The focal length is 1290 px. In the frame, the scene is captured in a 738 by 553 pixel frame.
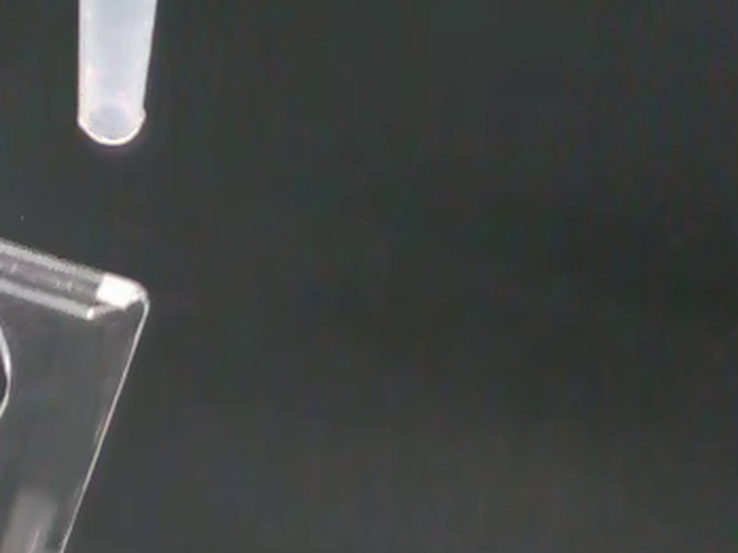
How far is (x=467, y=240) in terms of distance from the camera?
1.850ft

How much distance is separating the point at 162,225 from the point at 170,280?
0.094 ft

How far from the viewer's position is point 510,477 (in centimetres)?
49.0

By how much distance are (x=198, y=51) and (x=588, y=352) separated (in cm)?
22.2

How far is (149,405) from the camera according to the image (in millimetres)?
467

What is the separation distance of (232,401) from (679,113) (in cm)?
29.9

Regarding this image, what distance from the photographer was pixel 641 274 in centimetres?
57.9

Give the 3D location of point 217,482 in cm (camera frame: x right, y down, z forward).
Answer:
(-5.4, 7.3, 45.5)

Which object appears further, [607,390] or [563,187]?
[563,187]

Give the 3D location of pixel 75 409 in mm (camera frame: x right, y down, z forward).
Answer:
(-57, 26, 248)

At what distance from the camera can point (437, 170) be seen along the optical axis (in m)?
0.586

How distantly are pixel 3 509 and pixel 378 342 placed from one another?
0.294 m

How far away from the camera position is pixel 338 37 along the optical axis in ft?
2.055

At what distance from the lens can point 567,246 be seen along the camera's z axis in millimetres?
577

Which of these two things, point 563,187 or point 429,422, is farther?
point 563,187

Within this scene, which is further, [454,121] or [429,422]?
[454,121]

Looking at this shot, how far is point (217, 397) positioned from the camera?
0.477 metres

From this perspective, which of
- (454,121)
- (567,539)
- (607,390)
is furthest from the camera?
(454,121)

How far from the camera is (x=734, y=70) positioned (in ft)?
2.272

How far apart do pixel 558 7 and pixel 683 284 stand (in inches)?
7.18

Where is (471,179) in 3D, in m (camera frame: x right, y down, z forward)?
(0.046, -0.044, 0.589)

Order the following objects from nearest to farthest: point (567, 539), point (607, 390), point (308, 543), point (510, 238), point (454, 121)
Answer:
point (308, 543) → point (567, 539) → point (607, 390) → point (510, 238) → point (454, 121)

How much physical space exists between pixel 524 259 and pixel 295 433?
0.476ft
